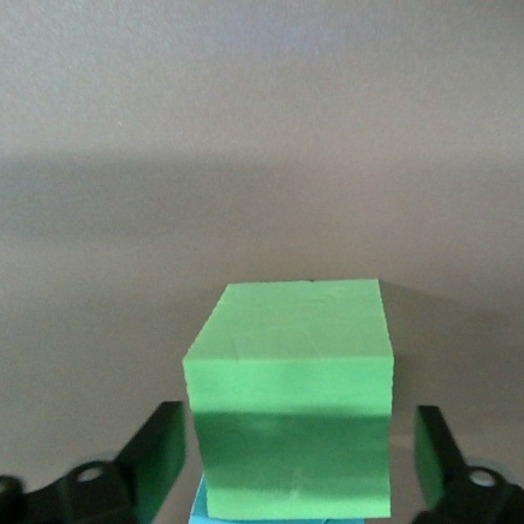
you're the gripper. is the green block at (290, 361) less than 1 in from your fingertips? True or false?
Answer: False.
